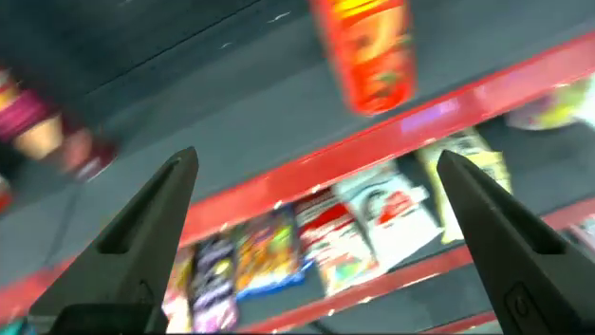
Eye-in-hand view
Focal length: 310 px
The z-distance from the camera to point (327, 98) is 14.1 inches.
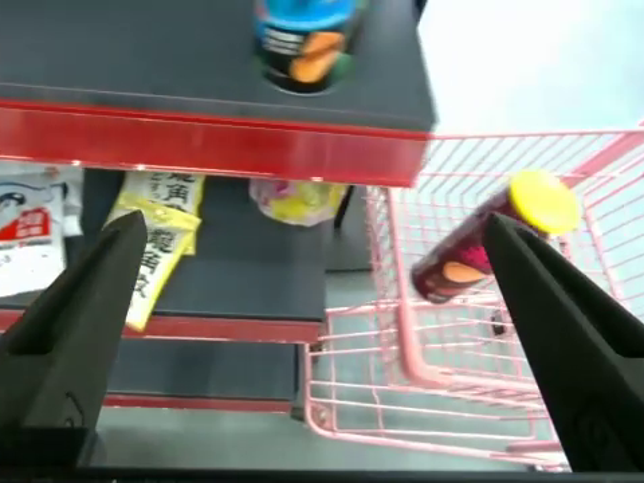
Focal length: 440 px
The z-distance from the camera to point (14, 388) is 2.4 inches.
